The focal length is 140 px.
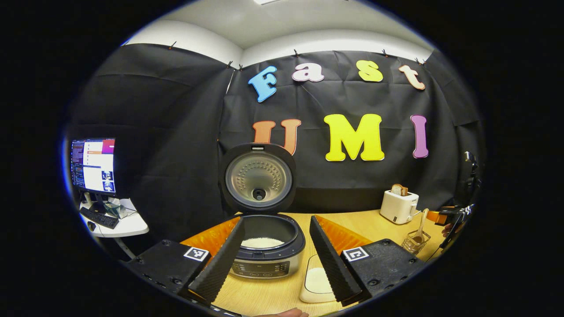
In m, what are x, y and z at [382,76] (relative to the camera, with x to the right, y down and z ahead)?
(0.624, -0.579, 0.535)

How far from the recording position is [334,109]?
2.225 feet

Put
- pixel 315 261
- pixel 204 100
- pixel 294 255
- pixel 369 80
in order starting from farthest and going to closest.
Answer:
pixel 204 100 > pixel 369 80 > pixel 315 261 > pixel 294 255

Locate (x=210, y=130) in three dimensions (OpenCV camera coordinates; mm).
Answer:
(-498, -230, 870)

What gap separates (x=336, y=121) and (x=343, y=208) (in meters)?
0.533

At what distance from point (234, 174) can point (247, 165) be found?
0.160 ft

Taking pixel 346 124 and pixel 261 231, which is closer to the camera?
pixel 261 231

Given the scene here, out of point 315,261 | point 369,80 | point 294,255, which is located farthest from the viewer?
point 369,80

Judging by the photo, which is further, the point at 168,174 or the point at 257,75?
the point at 257,75

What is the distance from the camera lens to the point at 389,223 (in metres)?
0.423

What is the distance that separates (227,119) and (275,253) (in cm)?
94.9

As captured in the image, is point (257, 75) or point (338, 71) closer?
point (338, 71)

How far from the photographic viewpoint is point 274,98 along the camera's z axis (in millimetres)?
815

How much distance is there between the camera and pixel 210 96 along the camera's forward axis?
837 millimetres

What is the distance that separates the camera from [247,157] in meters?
0.353

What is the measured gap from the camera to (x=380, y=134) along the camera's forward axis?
1.911 ft

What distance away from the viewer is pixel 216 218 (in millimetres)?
880

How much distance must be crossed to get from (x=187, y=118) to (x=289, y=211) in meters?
0.938

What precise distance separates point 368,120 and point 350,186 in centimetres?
40.2

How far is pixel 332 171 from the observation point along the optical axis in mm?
687

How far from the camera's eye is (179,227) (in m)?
0.657

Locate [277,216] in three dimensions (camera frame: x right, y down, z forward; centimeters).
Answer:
(-1.1, 18.1, 36.0)

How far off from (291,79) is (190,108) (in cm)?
71.0
